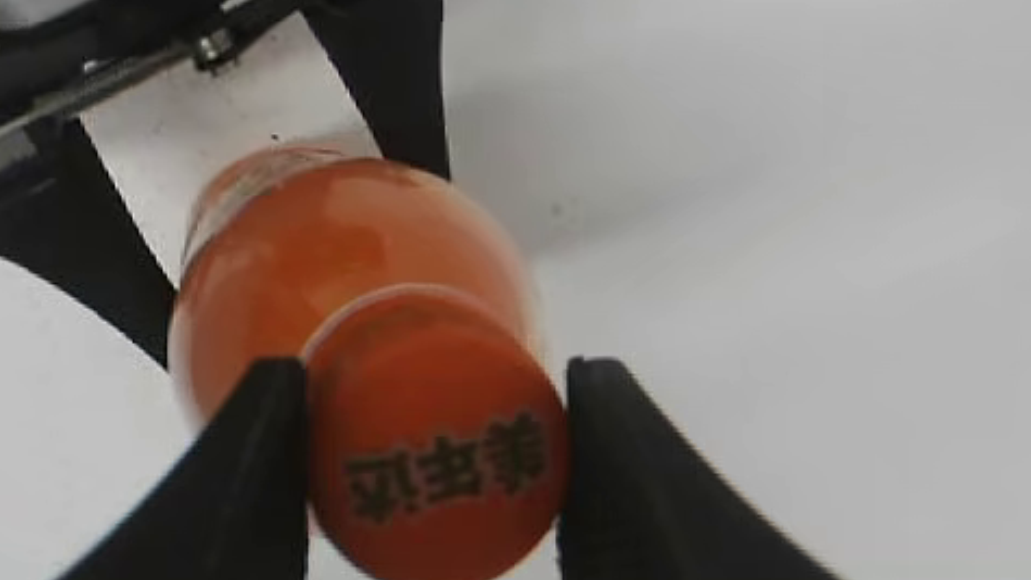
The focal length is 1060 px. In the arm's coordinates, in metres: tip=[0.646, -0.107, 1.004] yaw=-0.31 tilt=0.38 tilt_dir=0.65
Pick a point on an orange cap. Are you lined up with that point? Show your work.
Orange cap: pixel (435, 470)
Going straight down, the gripper lands at: (439, 448)
Gap right in the picture ≈ -0.002 m
Gap up in the picture ≈ 0.000 m
Picture right, in the arm's axes = (cos(yaw), sin(yaw)) = (cos(-0.31), sin(-0.31)) = (0.952, -0.305)
Picture up, in the arm's axes = (-sin(yaw), cos(yaw)) = (0.305, 0.952)
Move = gap right * picture right + gap up * picture up = -0.002 * (0.952, -0.305) + 0.000 * (0.305, 0.952) = (-0.002, 0.001) m
Target = tip + move = (0.646, -0.107) + (-0.002, 0.001) = (0.644, -0.106) m
Length of the move = sqrt((-0.002)^2 + 0.001^2) = 0.002 m
Lined up (within 0.02 m)? 0.002 < 0.02, so yes
